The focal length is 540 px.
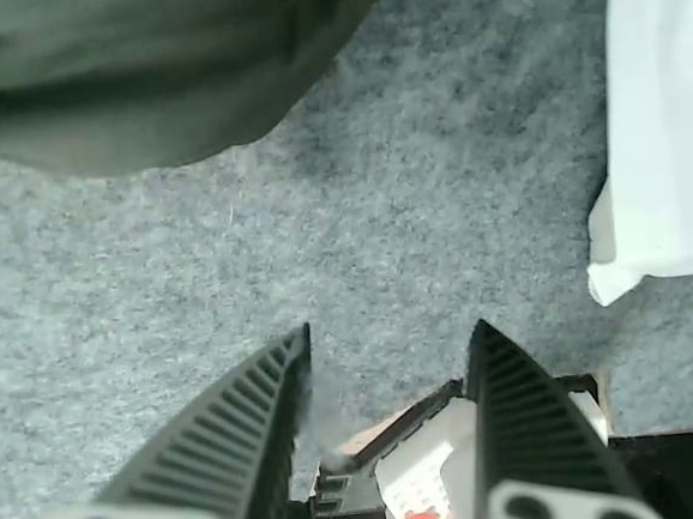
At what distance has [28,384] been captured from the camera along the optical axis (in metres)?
0.177

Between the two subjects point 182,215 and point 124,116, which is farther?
point 182,215

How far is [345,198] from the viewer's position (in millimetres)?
156

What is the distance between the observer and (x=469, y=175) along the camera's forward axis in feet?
0.514

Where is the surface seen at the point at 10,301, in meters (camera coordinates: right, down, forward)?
(-0.096, 0.012, 0.157)

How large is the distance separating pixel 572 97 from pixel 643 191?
0.130 feet

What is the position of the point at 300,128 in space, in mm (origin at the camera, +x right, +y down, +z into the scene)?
(-12, -34, 140)

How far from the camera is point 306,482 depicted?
241 mm

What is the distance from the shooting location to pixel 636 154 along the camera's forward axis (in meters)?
0.157

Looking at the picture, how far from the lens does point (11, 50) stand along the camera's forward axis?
94 mm

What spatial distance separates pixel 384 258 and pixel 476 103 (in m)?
0.054

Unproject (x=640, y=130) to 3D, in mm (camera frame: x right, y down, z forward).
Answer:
(84, -37, 153)

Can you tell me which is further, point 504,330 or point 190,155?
point 504,330

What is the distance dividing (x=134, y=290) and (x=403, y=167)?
8.7cm

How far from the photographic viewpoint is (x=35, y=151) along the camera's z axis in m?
0.101

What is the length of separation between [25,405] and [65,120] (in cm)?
12.5

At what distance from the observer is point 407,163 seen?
0.152 m

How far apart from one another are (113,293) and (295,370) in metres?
0.077

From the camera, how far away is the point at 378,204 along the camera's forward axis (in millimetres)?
159

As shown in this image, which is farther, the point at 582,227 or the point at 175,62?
the point at 582,227

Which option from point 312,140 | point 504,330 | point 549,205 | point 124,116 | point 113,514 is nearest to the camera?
point 113,514

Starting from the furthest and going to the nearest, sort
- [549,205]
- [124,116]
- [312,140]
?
[549,205]
[312,140]
[124,116]

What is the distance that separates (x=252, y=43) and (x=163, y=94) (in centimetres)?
1.9
